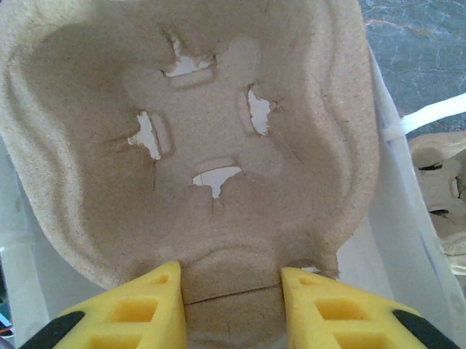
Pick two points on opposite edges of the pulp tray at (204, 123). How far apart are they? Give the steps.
Real size ~ 10.3 cm
Opposite edges: (18, 174), (377, 174)
Apparent size = 377 - 18 = 359 px
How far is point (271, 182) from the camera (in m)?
0.11
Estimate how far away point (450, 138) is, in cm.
25.0
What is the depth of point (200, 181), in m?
0.12
